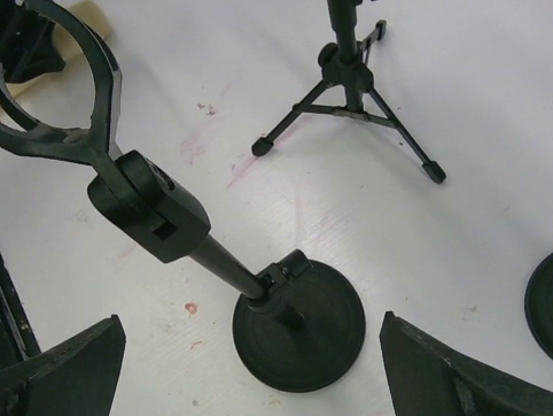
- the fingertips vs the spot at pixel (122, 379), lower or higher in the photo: higher
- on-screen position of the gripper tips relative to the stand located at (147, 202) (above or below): below
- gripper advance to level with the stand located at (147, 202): 1.0 cm
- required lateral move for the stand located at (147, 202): left
